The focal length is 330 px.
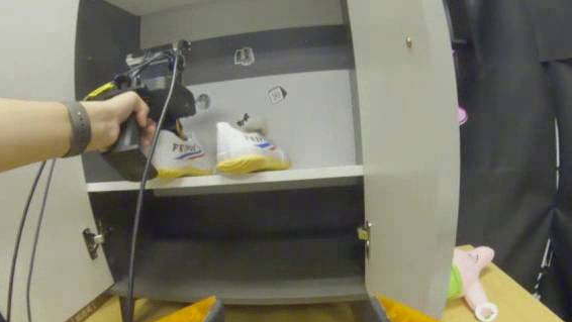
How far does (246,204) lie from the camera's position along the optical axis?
0.703m

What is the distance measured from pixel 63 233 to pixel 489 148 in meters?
1.141

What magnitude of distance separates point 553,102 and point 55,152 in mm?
1294

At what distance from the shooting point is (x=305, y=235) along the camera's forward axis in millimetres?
678

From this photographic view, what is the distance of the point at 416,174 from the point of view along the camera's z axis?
0.226m

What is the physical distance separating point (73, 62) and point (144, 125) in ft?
0.850

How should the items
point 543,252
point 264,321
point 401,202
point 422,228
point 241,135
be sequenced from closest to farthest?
point 422,228 < point 401,202 < point 241,135 < point 264,321 < point 543,252

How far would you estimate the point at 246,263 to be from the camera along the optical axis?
0.559 meters

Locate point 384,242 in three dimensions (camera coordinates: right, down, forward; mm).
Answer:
(108, 101, 331)

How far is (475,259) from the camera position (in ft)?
1.991

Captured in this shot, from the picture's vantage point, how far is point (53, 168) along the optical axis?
0.396 meters

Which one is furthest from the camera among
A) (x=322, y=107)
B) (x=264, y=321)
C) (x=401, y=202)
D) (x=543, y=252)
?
(x=543, y=252)

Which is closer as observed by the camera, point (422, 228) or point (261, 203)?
point (422, 228)

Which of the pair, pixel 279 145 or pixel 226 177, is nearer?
pixel 226 177

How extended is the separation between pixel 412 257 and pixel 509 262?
3.464 feet

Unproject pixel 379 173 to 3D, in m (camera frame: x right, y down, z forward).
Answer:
(0.101, 0.014, 0.339)

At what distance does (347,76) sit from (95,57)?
519mm

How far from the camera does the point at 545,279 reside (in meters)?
0.866

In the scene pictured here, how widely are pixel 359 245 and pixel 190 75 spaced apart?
558 mm

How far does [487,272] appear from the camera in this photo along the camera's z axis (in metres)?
0.640

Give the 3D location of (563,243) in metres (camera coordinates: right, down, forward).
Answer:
(0.980, 0.314, 0.787)

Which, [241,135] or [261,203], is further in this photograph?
[261,203]

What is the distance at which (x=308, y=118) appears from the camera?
0.684 m
